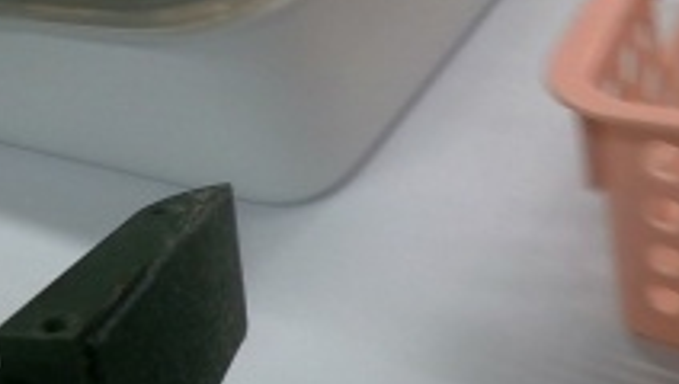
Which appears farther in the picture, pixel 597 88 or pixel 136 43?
pixel 136 43

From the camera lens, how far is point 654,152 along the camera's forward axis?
0.13 meters

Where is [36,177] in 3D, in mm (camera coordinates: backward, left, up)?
(-323, 125, 6)

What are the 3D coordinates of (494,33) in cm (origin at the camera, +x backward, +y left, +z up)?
(-31.6, -7.2, 7.4)

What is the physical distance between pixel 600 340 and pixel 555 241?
1.58 inches

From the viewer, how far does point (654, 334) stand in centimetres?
17.2

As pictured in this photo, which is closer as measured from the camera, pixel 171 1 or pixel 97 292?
pixel 97 292

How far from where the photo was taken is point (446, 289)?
21.3cm

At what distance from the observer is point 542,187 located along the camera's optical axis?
0.23 metres

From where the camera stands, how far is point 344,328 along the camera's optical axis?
0.705ft

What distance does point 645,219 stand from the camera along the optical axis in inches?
5.66

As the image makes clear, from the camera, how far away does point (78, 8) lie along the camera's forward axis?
0.24 metres

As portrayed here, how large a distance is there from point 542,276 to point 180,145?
13.6 cm

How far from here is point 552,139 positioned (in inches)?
9.85

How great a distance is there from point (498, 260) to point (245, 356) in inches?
3.23

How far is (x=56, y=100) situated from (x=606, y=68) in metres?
0.21

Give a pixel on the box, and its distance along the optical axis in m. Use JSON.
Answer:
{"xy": [164, 40], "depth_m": 0.216}

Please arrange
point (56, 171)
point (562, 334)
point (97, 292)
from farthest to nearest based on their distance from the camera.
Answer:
point (56, 171), point (562, 334), point (97, 292)
